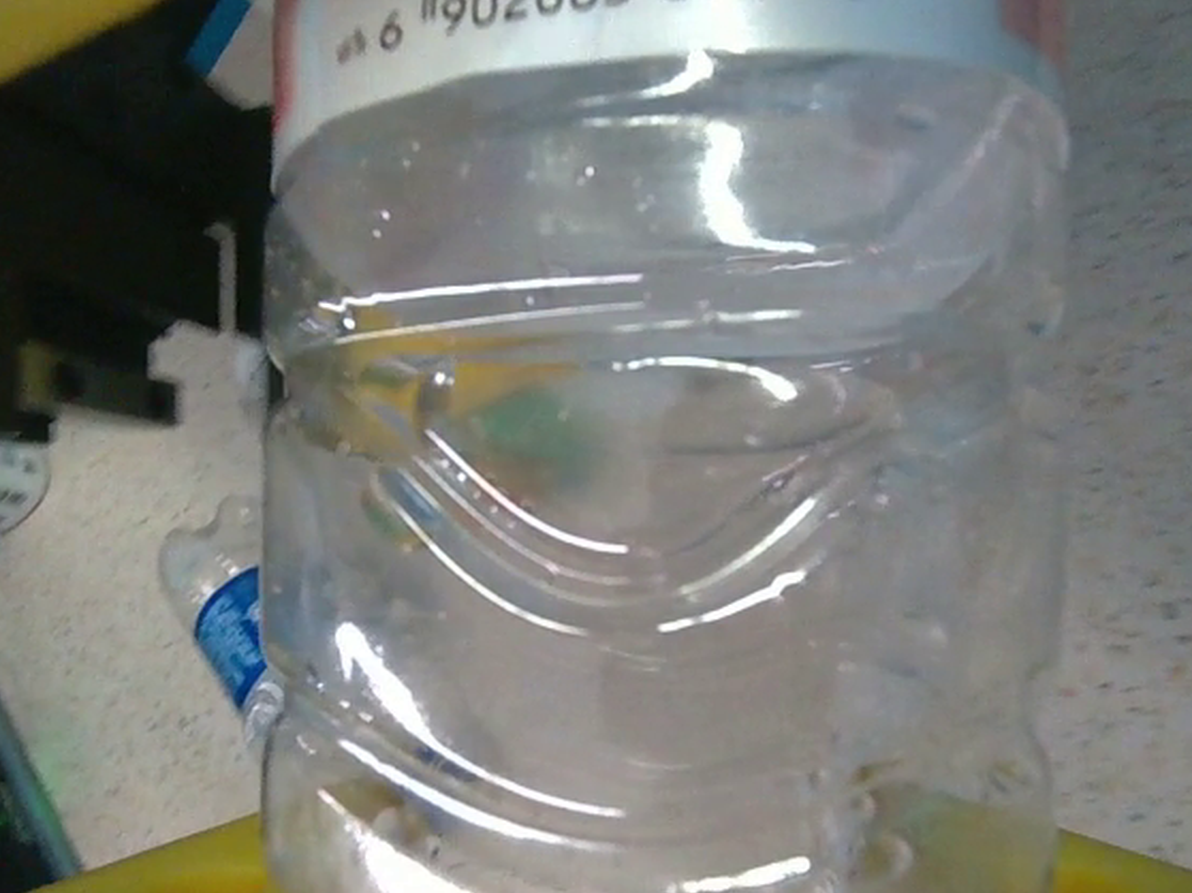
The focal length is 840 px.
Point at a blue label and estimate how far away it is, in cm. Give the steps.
Location: (231, 616)
Endpoints: (225, 583), (233, 701)
Apparent span = √((233 - 225)² + (701 - 583)²) = 118 px
Actual span ≈ 4.2 cm
Distance from the camera = focal length × actual span / apparent span = 840 × 4.2 / 118 = 29.9 cm
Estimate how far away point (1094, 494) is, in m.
0.230
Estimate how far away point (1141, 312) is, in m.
0.236
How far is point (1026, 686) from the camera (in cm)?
22.3
